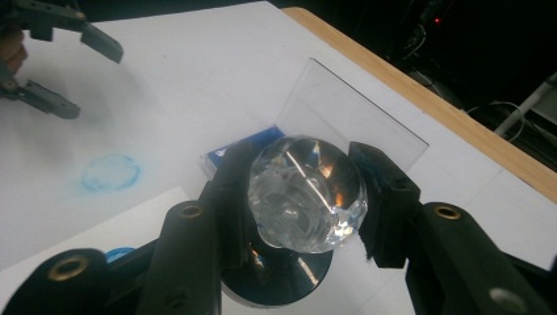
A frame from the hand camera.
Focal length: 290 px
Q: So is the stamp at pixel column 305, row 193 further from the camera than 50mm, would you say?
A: yep
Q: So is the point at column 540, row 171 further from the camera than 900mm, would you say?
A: nope
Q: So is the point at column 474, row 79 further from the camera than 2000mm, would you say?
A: nope
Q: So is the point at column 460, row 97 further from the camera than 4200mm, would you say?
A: nope
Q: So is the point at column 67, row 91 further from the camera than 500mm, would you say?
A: nope
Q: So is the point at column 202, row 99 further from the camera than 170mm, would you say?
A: yep
